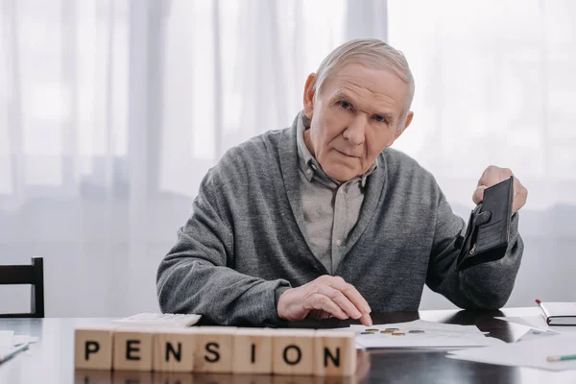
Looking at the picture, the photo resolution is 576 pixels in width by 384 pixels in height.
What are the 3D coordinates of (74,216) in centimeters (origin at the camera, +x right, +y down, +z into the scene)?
(-80, 9, 273)

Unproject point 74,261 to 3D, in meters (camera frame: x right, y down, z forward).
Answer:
(-0.81, 0.26, 2.75)

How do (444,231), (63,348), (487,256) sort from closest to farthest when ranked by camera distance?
(63,348) < (487,256) < (444,231)

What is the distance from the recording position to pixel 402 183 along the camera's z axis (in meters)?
1.79

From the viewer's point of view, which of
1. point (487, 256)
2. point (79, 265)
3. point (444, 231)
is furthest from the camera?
point (79, 265)

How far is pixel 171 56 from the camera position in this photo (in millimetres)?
2795

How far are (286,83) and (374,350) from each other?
1967 millimetres

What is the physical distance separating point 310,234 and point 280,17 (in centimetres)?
139

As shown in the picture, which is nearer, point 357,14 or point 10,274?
point 10,274

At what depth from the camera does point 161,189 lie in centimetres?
278

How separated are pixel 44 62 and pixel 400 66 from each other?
1.62 meters

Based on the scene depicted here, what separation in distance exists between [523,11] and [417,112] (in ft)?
2.04

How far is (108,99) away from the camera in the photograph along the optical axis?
9.01 feet

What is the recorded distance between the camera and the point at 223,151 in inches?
111

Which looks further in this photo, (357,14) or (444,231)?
(357,14)

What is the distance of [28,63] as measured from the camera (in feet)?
8.96

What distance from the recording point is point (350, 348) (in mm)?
810

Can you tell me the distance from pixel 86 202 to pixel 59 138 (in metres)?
0.26

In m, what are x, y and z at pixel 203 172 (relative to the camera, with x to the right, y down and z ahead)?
(-0.33, -0.08, 2.80)

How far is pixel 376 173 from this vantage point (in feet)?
5.81

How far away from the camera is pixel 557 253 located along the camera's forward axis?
3.01 m

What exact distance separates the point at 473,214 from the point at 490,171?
140 millimetres
